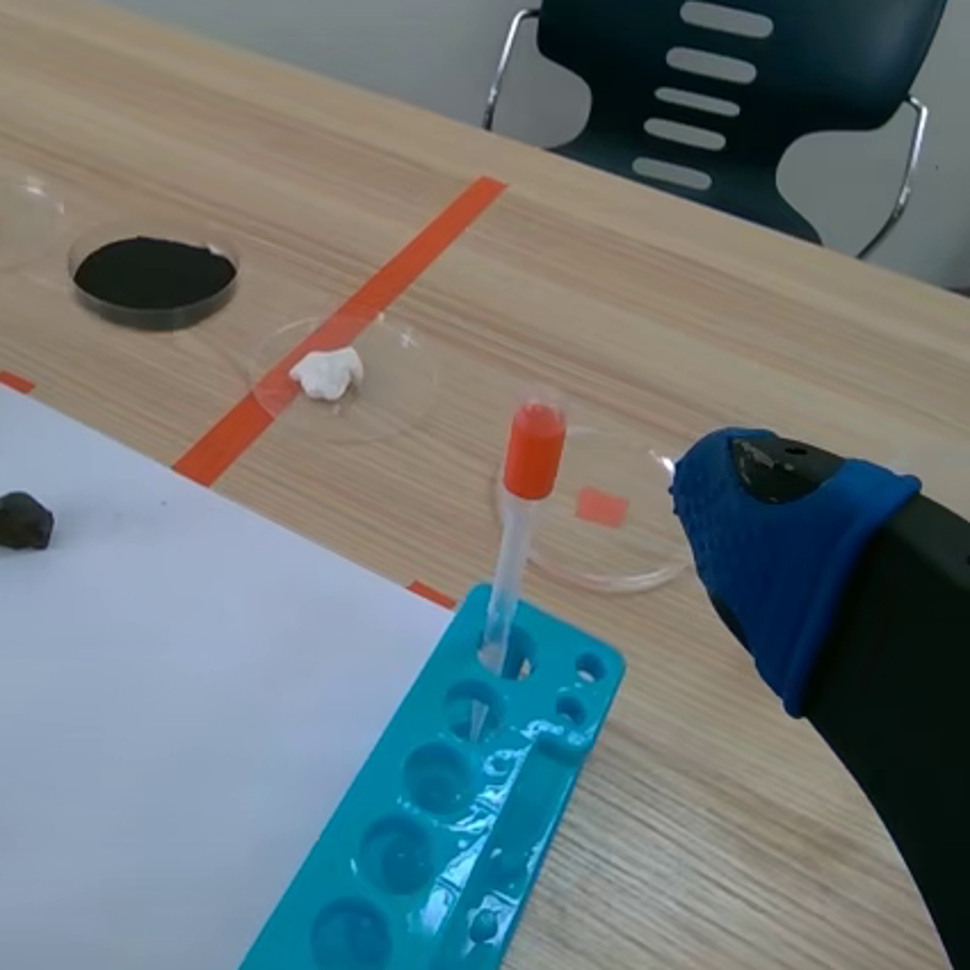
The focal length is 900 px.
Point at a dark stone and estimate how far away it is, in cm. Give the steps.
Location: (14, 521)
Edge pixels: (13, 491), (13, 548)
Size in pixels = 548 − 491 = 57 px
Physical size ≈ 2.2 cm
Depth = focal length × physical size / size in pixels = 900 × 2.2 / 57 = 34.7 cm
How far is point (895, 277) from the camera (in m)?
0.57
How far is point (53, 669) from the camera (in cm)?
31.1
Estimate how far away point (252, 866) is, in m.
0.27
